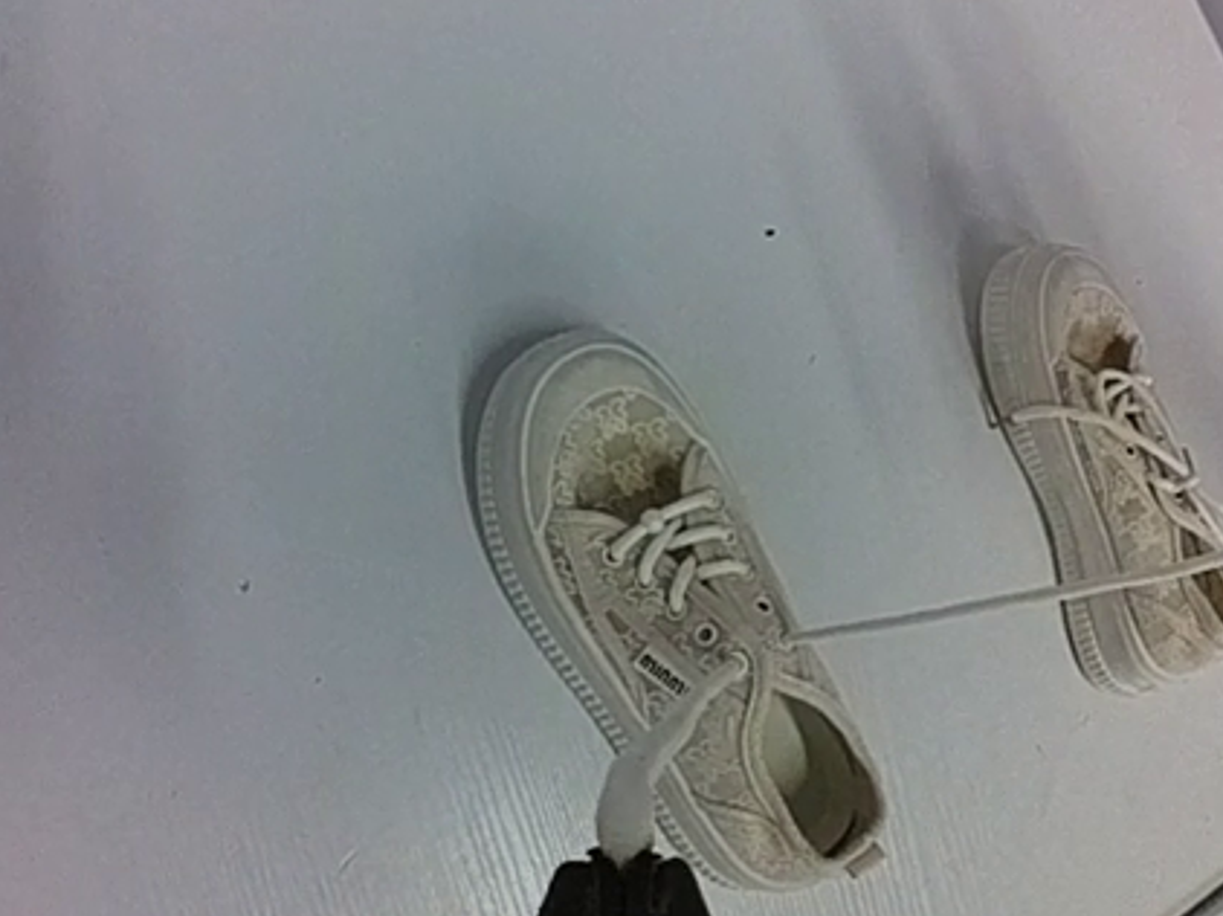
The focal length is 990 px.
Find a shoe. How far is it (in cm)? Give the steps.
Position in the image: (630, 560)
Opposite edges: (524, 354), (795, 886)
Size in the image = sqrt((795 - 524)**2 + (886 - 354)**2) = 597 px
True size ~ 23.6 cm
Depth = focal length * true size / size in the image = 990 * 23.6 / 597 = 39.1 cm
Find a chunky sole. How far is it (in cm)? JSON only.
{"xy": [1105, 639], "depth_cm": 46.2}
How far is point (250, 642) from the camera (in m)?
0.364
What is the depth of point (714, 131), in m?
0.491
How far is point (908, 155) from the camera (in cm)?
52.8
